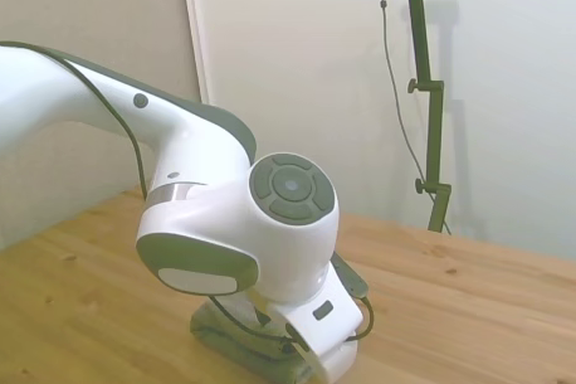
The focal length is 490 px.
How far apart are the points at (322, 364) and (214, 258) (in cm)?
17.6
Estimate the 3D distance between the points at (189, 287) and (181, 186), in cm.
9.1
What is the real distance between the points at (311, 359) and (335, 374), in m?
0.036
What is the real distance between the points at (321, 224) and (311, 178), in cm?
3.8
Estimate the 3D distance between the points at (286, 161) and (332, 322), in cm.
17.7
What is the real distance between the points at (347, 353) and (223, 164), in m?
0.228
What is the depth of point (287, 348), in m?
0.609
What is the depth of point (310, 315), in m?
0.469
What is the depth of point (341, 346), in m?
0.482
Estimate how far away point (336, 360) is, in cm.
48.0
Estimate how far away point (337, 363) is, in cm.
48.3
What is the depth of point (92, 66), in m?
0.444
